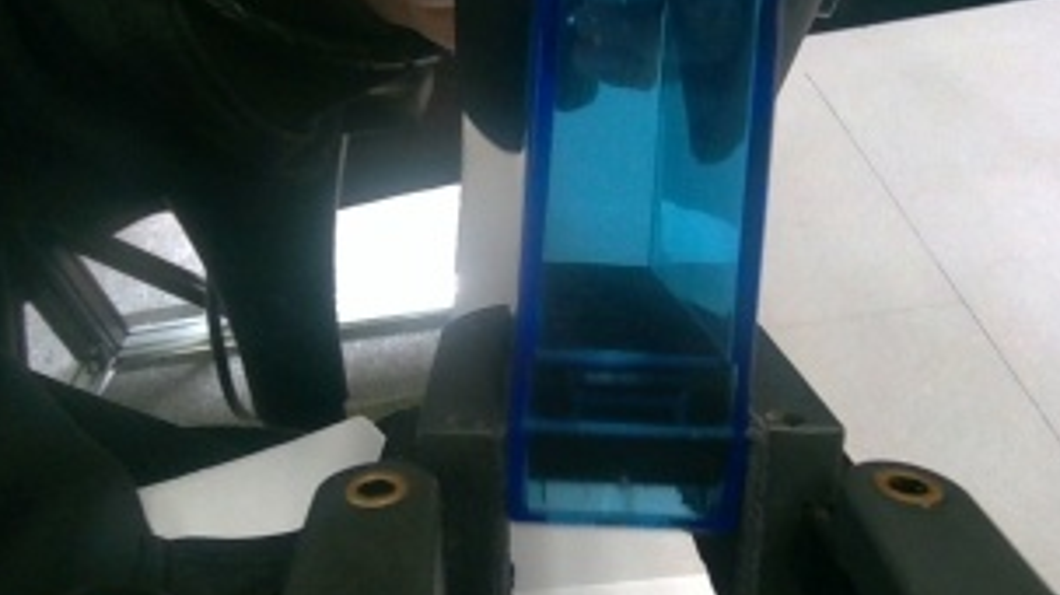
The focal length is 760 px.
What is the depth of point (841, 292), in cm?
29.8
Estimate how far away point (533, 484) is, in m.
0.078
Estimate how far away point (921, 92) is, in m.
0.392
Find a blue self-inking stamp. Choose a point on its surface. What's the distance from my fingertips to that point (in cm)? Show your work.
Where the fingertips would meet: at (587, 368), depth ~ 11.2 cm
Blue self-inking stamp: at (683, 183), depth ~ 7.2 cm
Ahead = object depth - fingertip depth = 7.2 - 11.2 = -4.0 cm
Right of the fingertips ~ 0.6 cm
Down from the fingertips ~ -2.0 cm
Total distance = sqrt(ahead**2 + right**2 + down**2) = sqrt((-4.0)**2 + 0.6**2 + (-2.0)**2) = 4.5 cm
